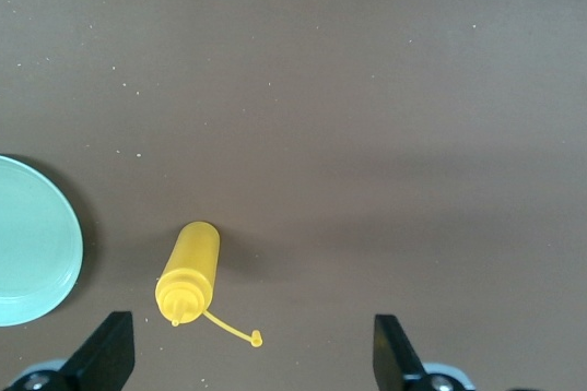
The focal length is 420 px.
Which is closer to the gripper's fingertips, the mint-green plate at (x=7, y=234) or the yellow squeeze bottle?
the yellow squeeze bottle

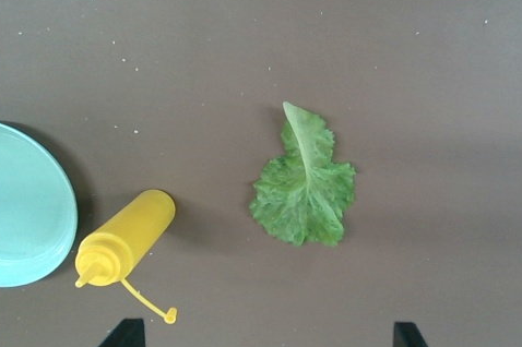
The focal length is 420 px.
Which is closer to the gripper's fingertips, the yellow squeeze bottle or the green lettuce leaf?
the yellow squeeze bottle

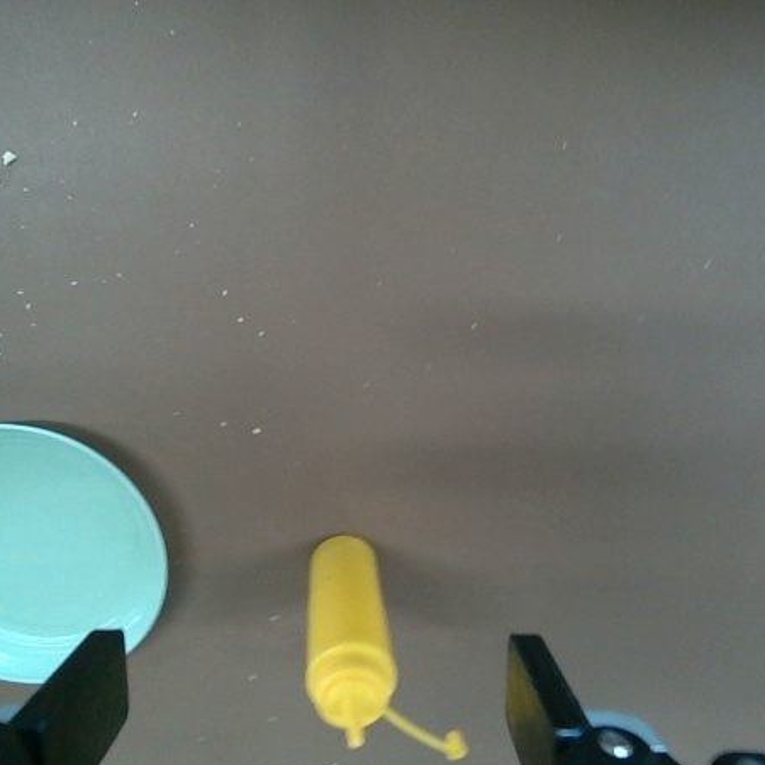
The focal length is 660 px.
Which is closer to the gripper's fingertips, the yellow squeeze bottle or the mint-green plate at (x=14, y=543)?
the yellow squeeze bottle

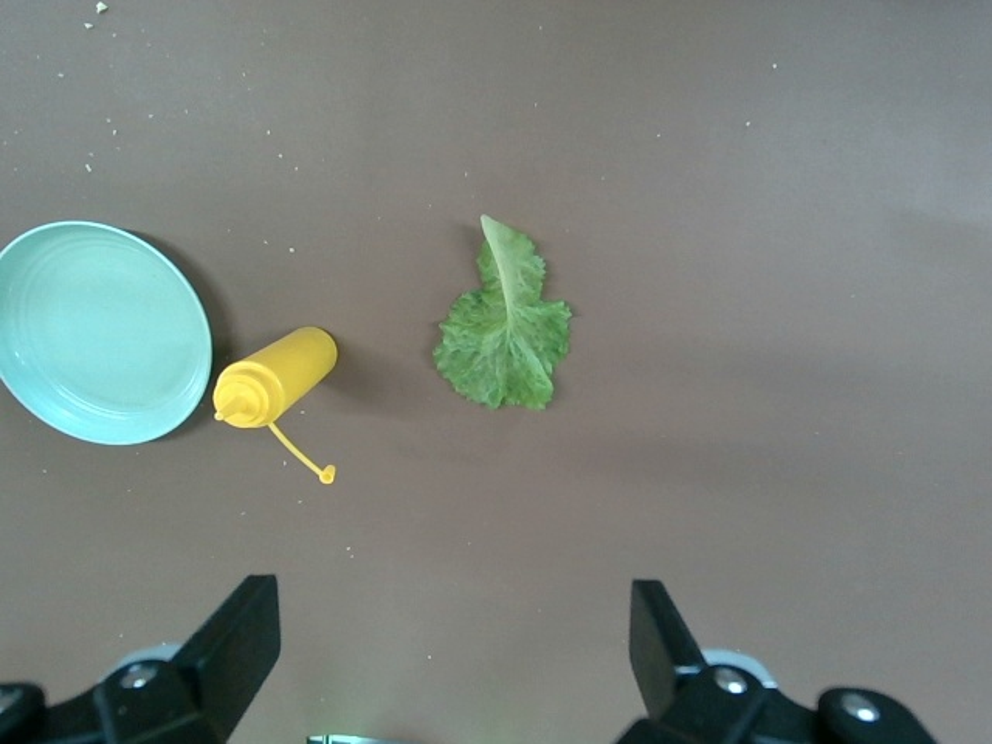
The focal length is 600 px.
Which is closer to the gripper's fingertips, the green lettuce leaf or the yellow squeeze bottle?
the yellow squeeze bottle

